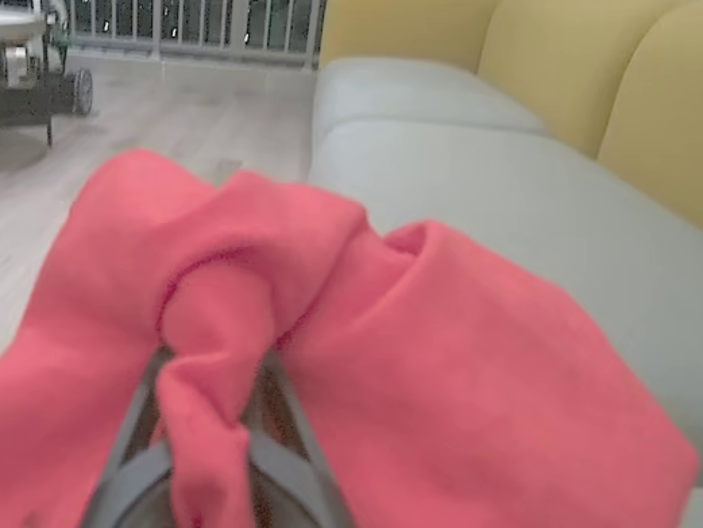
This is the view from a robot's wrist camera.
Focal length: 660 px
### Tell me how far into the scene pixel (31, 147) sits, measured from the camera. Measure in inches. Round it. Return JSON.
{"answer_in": 86}

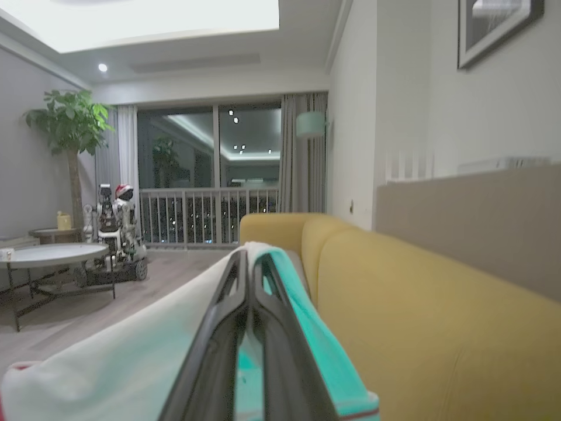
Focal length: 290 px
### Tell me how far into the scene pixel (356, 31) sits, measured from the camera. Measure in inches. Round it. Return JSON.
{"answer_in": 86}

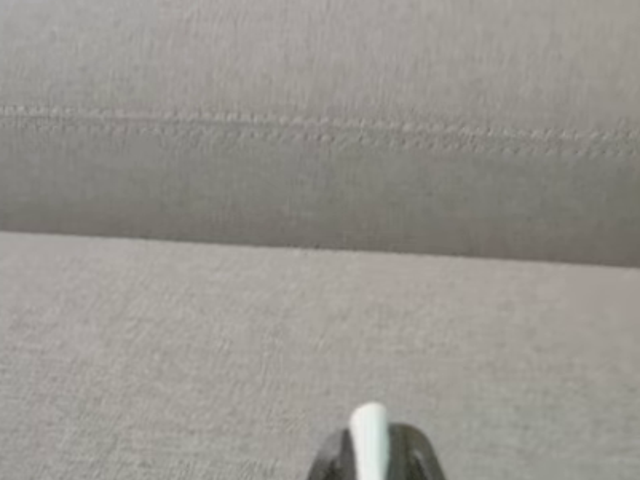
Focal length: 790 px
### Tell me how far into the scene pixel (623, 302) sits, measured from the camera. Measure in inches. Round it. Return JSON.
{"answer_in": 10}

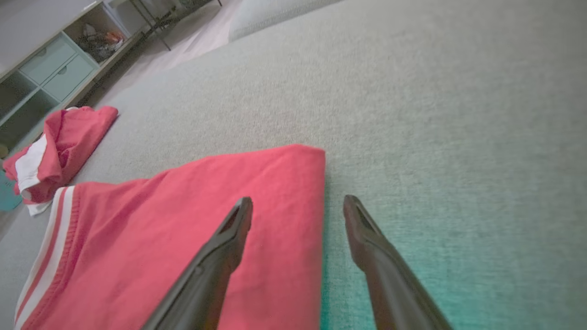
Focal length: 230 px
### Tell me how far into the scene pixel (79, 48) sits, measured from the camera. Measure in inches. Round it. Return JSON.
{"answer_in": 68}

